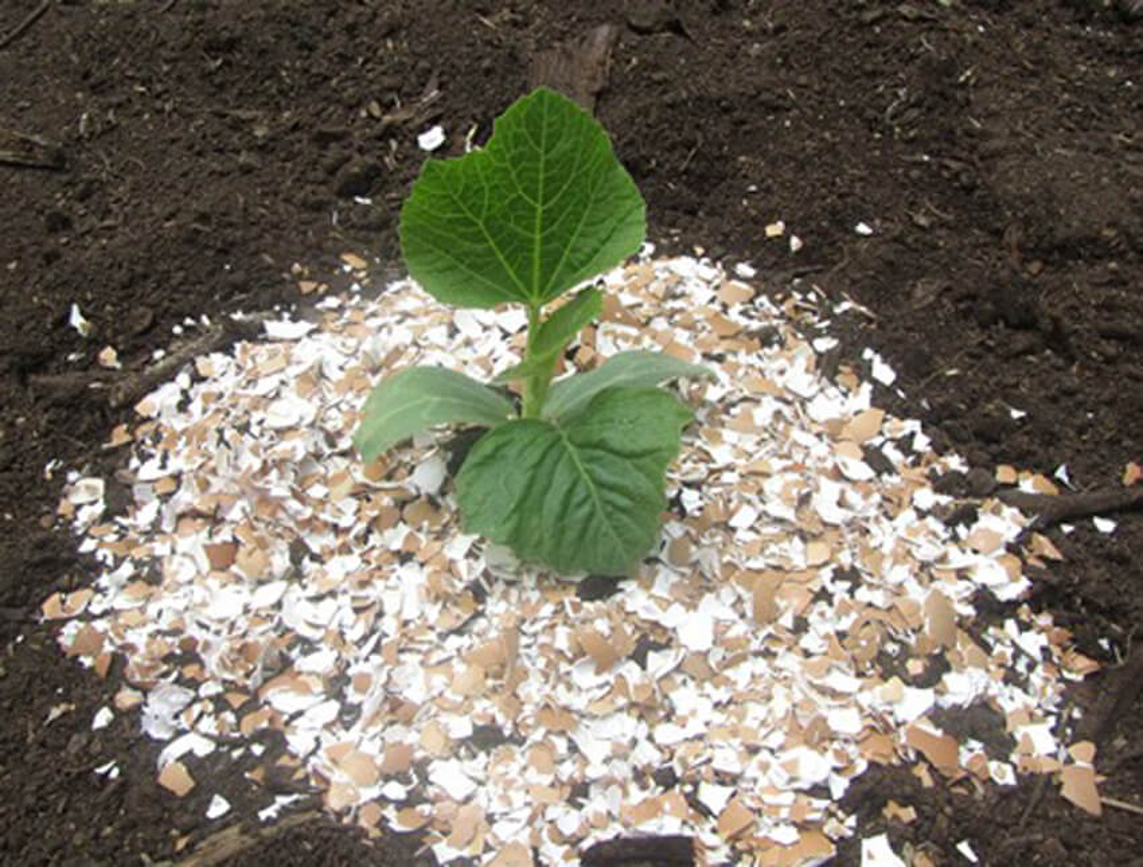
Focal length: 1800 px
> Let me know the length of the young plant. (Unit: inches) Digits only.
5.4
> How much is the width of the young plant? (Unit: inches) Digits only.
3.8
> 3.6 inches: is the green leaf at pixel (522,209) wider than that? Reply YES or NO.
NO
> Planning a pinch grasp on the wooden stick at pixel (240,840): how wide is it? (Unit: inches) Digits only.
0.3
> What is the length of the eggshell mulch pile at its widest or tallest, whichever is longer? (Unit: inches) Digits only.
12.2
